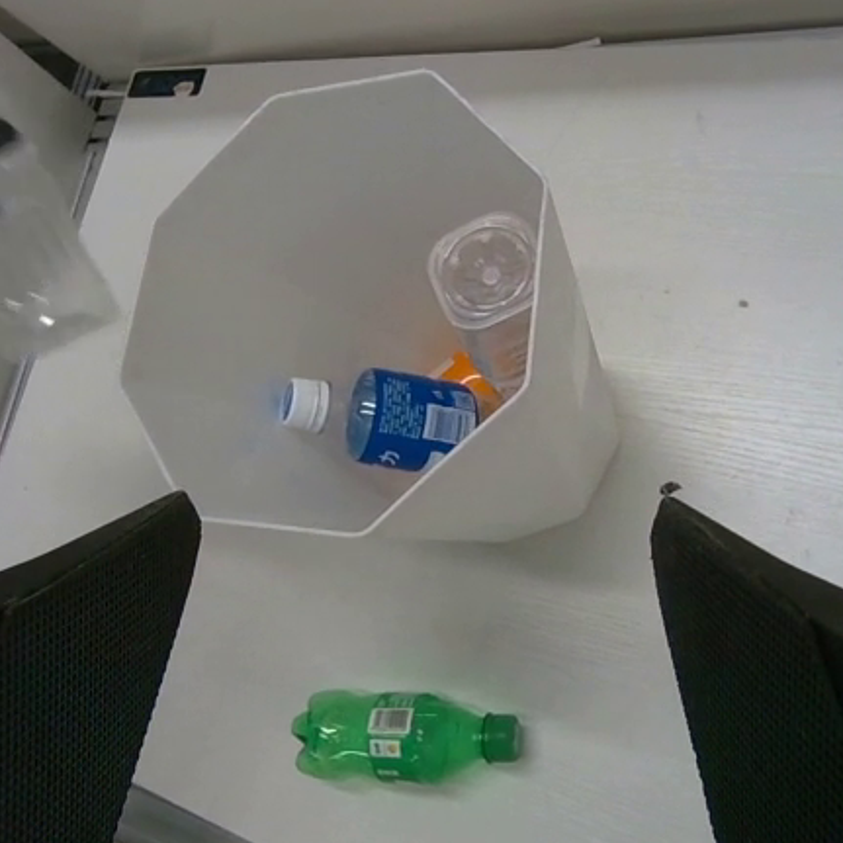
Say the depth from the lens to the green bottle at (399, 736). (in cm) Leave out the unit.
50.5
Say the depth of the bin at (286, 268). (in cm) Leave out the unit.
43.9
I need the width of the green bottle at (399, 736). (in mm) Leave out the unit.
56
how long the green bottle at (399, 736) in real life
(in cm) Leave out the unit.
16.4
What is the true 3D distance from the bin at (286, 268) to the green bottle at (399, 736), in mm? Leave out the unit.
309
